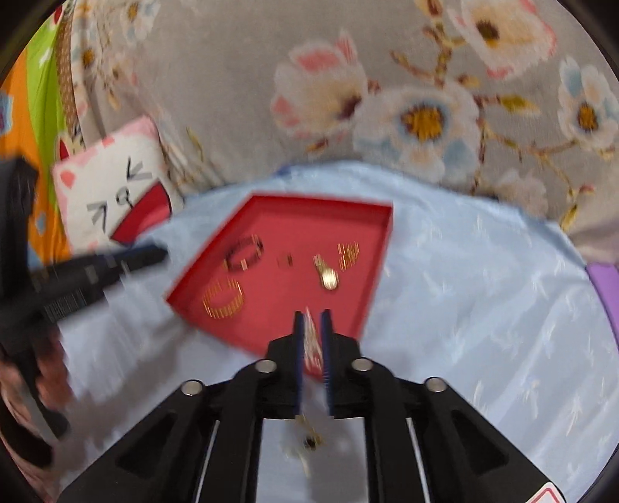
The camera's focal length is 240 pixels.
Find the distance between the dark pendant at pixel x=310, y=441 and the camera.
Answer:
0.174 m
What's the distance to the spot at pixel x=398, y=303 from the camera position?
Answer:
0.271 m
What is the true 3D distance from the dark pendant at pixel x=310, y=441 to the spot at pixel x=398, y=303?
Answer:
0.183 m
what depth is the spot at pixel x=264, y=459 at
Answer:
0.162 m
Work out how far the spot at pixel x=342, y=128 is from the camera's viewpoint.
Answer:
0.357 m
